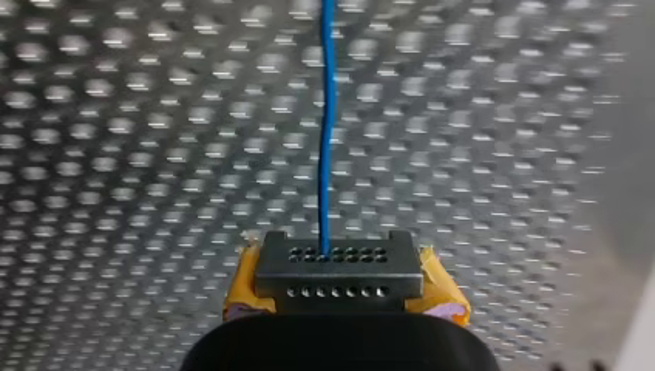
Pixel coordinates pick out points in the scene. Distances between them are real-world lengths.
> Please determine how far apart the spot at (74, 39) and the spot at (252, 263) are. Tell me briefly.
Straight line: 142 millimetres.
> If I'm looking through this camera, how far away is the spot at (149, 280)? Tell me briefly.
299 millimetres.
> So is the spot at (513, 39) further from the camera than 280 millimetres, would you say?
No.
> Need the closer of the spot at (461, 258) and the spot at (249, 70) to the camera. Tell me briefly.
The spot at (249, 70) is in front.
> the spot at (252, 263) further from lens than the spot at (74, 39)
No.
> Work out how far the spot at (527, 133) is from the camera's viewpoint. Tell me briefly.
Somewhere near 222 millimetres.
